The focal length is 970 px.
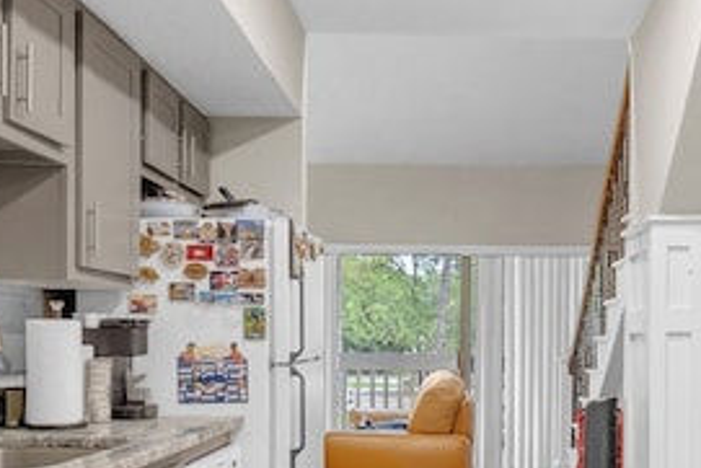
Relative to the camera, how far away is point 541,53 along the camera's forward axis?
19.6 feet

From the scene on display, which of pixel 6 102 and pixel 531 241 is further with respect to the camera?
pixel 531 241

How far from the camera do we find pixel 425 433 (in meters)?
5.90

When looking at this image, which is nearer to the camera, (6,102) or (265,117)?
(6,102)

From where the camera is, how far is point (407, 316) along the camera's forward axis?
914cm

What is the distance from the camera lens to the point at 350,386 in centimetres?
905

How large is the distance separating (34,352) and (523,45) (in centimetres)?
388

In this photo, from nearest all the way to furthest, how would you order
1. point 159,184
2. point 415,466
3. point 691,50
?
point 691,50 → point 159,184 → point 415,466

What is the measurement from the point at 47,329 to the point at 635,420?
7.50 feet

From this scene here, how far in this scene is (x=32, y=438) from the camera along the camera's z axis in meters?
2.66

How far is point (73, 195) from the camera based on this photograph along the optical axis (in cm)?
295

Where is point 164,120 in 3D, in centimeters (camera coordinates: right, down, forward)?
(-68, -41, 381)

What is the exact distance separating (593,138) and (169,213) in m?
4.29

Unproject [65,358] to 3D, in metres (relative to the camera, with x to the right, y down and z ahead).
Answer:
(-0.81, 0.37, 2.89)

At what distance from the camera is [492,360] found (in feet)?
28.8

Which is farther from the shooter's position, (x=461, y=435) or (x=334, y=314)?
(x=334, y=314)

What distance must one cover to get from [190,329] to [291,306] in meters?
0.39

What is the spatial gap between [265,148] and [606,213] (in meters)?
1.75

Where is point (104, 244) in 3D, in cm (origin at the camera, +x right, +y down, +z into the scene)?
(-76, 4, 315)

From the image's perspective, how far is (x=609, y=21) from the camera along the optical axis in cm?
413

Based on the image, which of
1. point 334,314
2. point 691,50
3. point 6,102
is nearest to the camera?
point 6,102

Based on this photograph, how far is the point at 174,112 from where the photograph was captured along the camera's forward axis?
13.0ft

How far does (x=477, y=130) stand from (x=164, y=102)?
3632 millimetres
